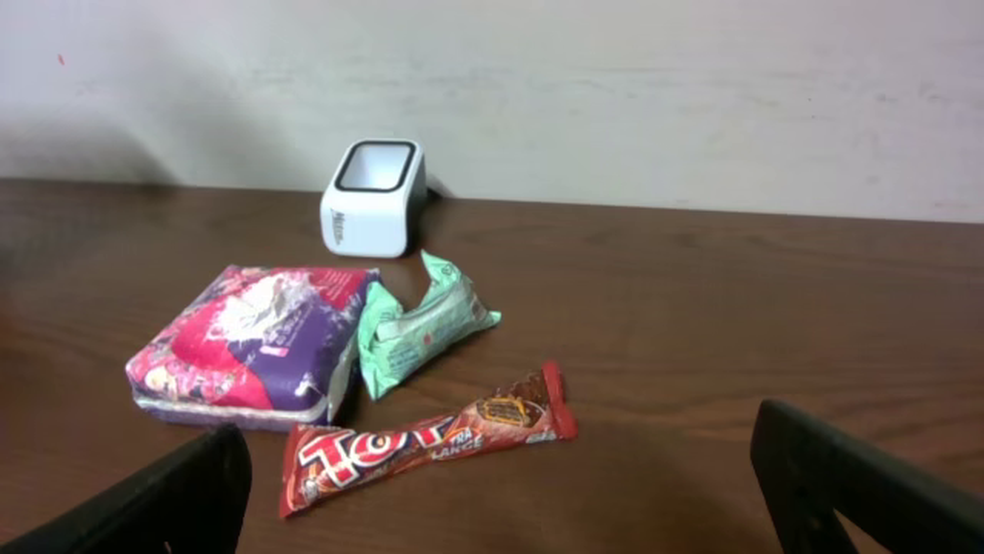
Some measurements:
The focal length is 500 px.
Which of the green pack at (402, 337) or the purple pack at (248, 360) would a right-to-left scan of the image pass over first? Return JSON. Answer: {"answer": "the green pack"}
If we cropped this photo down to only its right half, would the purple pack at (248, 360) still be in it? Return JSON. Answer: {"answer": "no"}
